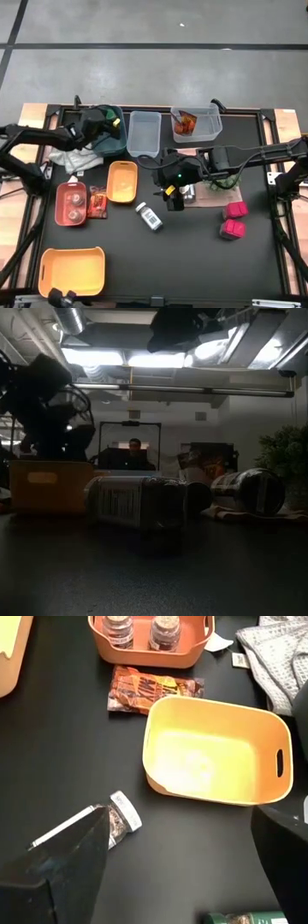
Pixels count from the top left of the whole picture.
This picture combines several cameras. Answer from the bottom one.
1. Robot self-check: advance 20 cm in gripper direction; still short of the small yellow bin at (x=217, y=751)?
yes
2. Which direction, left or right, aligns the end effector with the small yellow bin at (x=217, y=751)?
right
